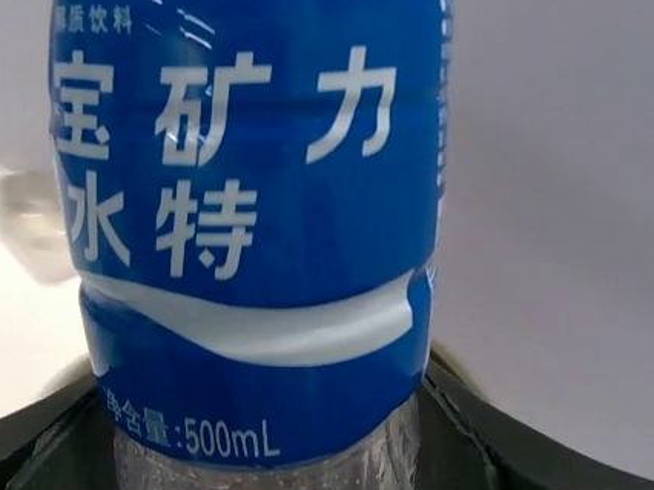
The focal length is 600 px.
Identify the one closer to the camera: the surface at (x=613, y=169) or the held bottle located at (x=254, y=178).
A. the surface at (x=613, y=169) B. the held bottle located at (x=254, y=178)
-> B. the held bottle located at (x=254, y=178)
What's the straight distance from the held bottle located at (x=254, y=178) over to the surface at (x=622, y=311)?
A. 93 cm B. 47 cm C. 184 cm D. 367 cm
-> B. 47 cm
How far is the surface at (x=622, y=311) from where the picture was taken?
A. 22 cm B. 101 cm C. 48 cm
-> C. 48 cm
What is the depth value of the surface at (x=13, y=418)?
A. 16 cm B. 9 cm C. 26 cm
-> B. 9 cm
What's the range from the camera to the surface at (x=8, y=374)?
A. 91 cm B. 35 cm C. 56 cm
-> C. 56 cm
